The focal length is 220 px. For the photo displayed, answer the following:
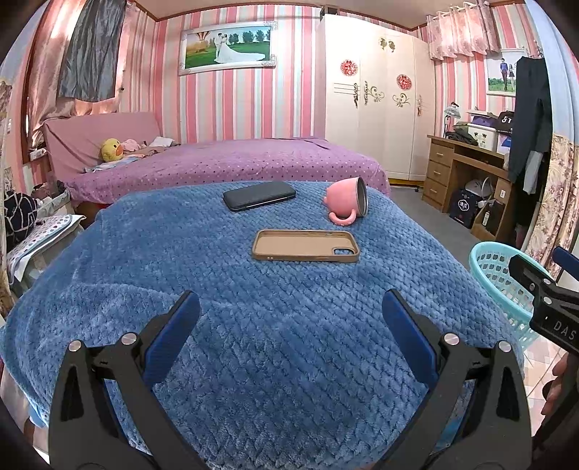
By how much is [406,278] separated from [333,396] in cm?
17.8

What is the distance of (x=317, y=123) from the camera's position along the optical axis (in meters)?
2.63

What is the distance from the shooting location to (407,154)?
2460 millimetres

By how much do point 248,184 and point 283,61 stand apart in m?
2.78

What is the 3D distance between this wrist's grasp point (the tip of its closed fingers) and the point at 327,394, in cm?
9.6

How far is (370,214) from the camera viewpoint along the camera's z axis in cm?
42.0

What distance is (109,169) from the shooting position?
1.17m

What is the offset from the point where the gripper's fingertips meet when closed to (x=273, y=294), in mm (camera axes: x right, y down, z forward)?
(-17, 35, 106)

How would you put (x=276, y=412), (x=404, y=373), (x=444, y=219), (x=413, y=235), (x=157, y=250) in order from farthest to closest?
(x=444, y=219) > (x=413, y=235) > (x=157, y=250) > (x=404, y=373) > (x=276, y=412)

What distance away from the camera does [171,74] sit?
2.20 metres

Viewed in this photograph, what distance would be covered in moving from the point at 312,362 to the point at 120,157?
7.052ft

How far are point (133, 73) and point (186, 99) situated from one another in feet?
2.92

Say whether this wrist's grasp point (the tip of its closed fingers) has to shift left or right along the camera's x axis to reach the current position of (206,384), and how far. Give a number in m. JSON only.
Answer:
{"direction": "left", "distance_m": 0.065}

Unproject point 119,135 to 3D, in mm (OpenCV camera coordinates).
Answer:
(-1736, -970, 1646)

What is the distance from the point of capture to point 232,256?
299mm

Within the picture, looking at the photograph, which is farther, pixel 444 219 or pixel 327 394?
pixel 444 219

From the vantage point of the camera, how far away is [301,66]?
94.48 inches

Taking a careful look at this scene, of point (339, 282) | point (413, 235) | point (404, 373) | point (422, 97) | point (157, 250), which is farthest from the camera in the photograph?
point (422, 97)

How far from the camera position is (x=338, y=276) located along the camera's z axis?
0.856 ft

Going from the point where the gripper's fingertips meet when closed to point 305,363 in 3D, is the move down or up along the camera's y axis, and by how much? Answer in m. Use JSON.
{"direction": "down", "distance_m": 0.075}

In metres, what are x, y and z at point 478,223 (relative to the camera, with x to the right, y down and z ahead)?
(1.621, -0.055, 1.405)

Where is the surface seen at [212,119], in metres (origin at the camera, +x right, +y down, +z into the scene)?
(-1.036, -1.481, 2.620)

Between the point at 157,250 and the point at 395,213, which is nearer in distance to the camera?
the point at 157,250

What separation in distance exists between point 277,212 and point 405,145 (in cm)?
268.4

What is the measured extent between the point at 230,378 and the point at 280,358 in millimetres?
46

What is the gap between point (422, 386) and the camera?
0.13 metres

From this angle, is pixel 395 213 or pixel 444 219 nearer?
pixel 395 213
